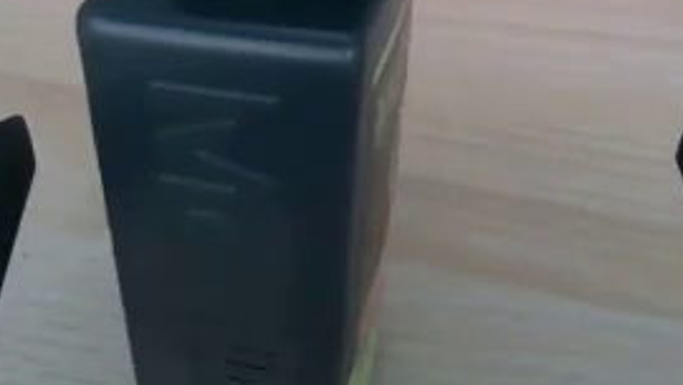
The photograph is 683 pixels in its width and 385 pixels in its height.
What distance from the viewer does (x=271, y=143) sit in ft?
0.321

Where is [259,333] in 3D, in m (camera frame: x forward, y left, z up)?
(0.119, 0.012, -0.020)

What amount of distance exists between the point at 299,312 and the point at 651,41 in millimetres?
223

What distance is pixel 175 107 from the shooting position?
97 mm

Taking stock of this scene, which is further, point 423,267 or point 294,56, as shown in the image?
point 423,267

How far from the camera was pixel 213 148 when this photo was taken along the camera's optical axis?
100 millimetres

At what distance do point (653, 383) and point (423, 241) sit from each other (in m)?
0.062

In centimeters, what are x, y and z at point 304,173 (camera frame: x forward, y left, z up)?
(10.0, 0.4, 0.2)

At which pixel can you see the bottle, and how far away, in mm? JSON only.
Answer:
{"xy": [254, 249], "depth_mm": 109}

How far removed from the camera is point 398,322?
190 millimetres

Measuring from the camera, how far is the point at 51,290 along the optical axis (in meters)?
0.184

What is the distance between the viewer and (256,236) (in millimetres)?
107

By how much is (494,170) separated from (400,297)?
0.184ft

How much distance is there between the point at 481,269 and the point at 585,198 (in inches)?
1.68

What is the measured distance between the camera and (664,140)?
0.823 ft

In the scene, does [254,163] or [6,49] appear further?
[6,49]

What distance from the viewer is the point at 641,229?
0.721 feet
